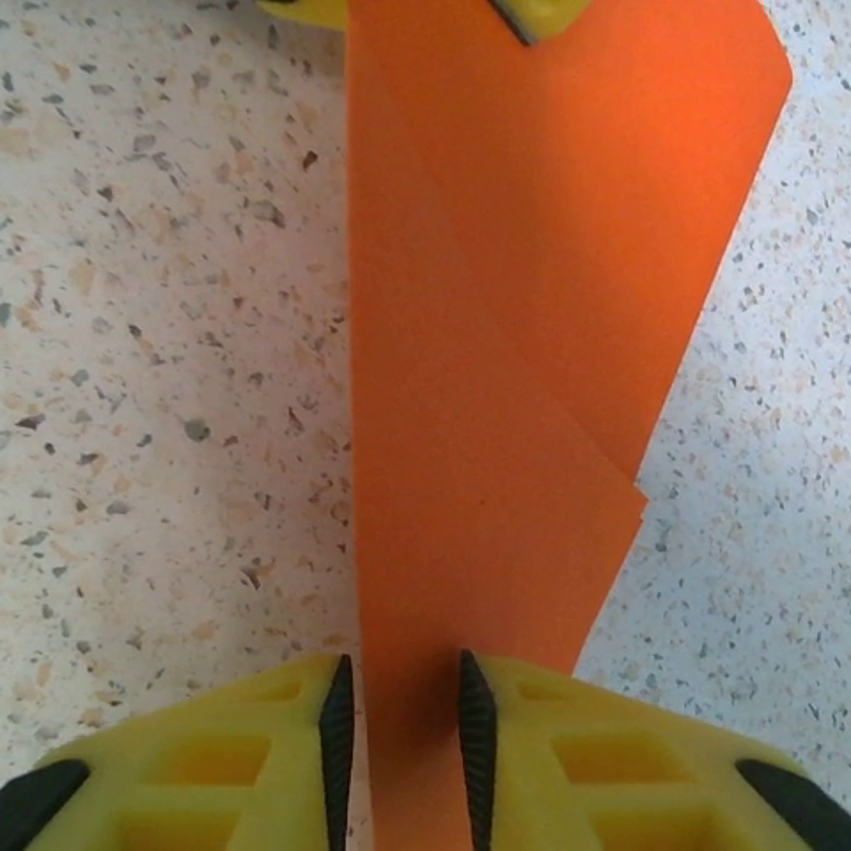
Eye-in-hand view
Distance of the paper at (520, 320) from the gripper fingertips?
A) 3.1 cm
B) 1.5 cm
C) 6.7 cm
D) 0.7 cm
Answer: C) 6.7 cm
